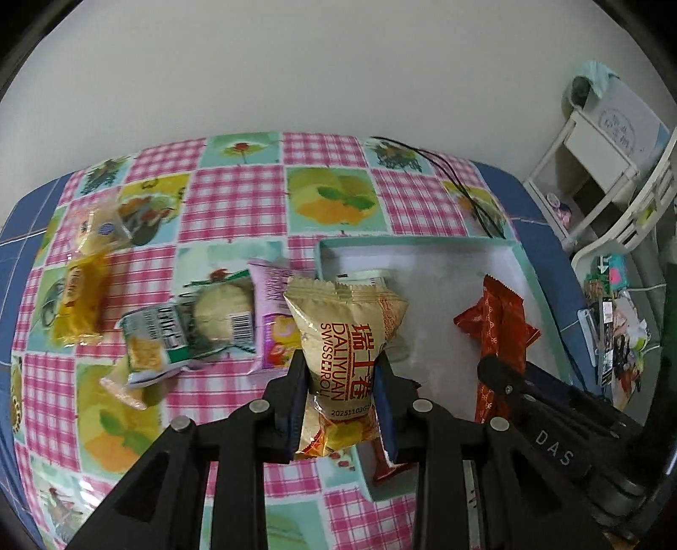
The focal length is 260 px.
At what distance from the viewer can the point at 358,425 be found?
9.7 centimetres

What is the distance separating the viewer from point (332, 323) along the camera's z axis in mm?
103

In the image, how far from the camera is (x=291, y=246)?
0.863 feet

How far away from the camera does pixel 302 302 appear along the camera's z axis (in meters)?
0.109

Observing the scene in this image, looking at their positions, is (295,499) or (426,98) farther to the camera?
(426,98)

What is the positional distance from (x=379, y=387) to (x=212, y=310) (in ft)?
0.515

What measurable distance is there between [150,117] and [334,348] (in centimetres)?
44.4

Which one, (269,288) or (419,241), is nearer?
(269,288)

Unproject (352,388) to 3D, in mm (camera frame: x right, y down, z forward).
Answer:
(6, 45, 96)

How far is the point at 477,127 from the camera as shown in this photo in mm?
413

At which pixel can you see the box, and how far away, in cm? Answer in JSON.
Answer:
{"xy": [524, 264], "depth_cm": 29.6}

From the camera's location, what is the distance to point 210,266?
9.19 inches

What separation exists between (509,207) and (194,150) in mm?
546

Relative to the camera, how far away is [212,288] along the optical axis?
0.201m

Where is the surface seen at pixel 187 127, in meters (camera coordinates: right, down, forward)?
(-0.236, -0.238, 0.312)

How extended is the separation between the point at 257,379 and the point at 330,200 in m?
0.213

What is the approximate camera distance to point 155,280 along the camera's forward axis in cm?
21.3

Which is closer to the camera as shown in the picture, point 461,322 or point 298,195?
point 461,322
